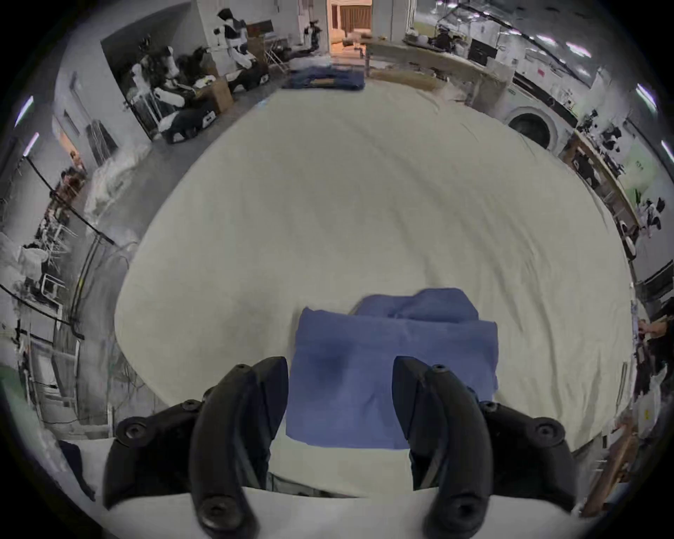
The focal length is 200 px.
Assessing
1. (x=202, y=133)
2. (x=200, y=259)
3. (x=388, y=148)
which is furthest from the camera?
(x=202, y=133)

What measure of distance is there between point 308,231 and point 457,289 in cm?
21.9

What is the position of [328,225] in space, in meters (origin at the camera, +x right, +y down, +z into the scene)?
(-0.013, -0.063, 0.278)

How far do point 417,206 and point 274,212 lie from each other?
0.734 ft

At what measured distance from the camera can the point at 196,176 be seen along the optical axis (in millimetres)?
340

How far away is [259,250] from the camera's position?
265 mm

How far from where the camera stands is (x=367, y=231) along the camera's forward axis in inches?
10.76

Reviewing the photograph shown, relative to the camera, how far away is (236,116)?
1.59m

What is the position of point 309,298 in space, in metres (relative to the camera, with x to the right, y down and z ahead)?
(-0.033, 0.034, 0.239)

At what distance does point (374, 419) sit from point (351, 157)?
1.307 feet

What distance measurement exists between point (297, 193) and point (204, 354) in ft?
0.90

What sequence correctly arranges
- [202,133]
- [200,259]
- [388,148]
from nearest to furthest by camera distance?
[200,259], [388,148], [202,133]

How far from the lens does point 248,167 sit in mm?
335

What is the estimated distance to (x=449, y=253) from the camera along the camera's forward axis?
25.9 cm

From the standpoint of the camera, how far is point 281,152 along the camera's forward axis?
0.35 meters

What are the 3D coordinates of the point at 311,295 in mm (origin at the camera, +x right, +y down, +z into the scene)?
(-31, 31, 240)

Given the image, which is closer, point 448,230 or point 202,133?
point 448,230

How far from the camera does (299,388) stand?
6.64 inches

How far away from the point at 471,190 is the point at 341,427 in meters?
0.42

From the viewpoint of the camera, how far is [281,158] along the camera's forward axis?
34.0 cm

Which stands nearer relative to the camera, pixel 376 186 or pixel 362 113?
pixel 376 186

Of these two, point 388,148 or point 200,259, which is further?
point 388,148

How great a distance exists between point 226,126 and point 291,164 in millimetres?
2051
